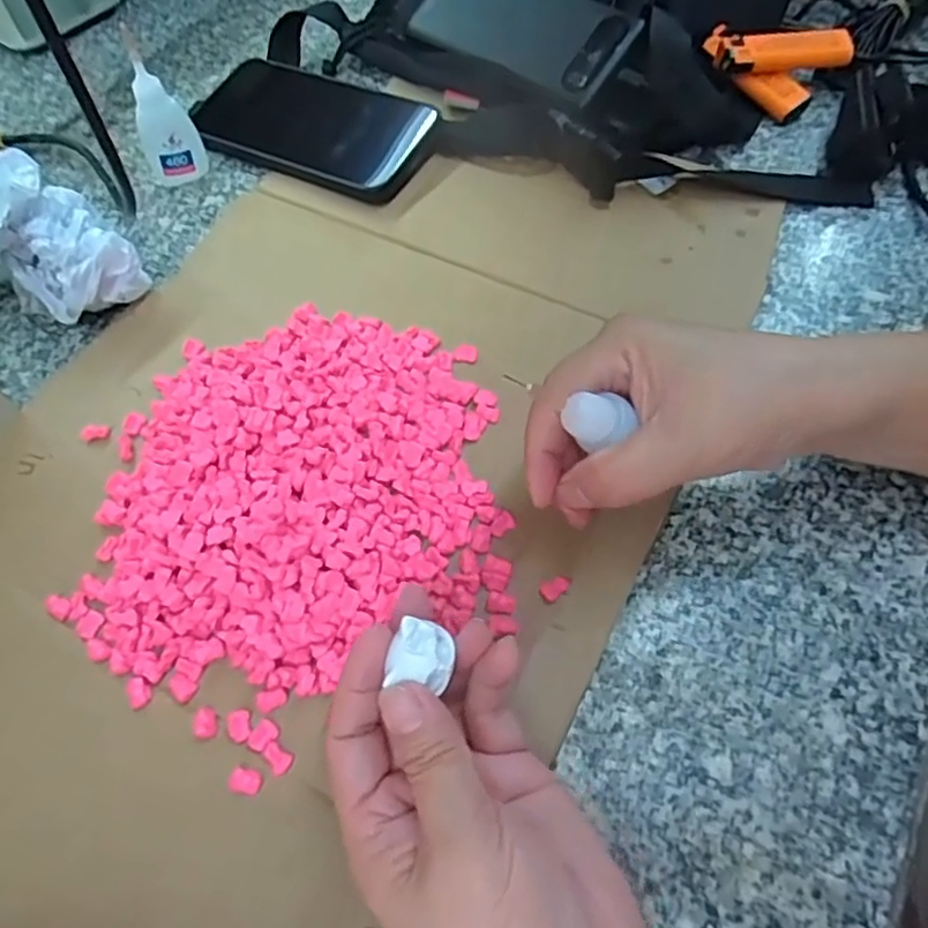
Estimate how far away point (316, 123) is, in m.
0.453
